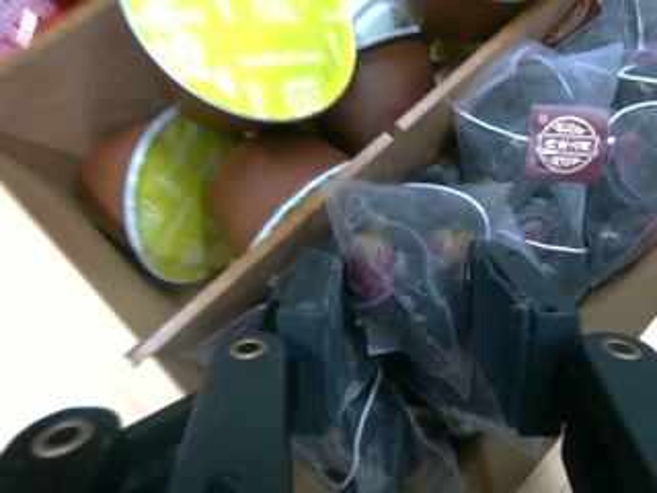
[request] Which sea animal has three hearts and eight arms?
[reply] An octopus
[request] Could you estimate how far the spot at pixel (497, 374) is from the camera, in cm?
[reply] Looks like 7.5 cm.
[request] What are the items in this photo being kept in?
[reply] A wooden box with compartments
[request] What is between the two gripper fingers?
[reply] A see-through tea bag with dried rosebuds
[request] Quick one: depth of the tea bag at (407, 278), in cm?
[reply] It's about 8.6 cm away.
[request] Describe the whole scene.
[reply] A dark gripper reaches into a divided wooden box and has its two fingers on either side of a see-through tea bag with dried rosebuds inside. More tea bags, one with a maroon tag, lie around it. In the compartment to the left are brown capsules with yellow-green lids.
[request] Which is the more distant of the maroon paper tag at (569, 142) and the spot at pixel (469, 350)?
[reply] It would be the maroon paper tag at (569, 142).
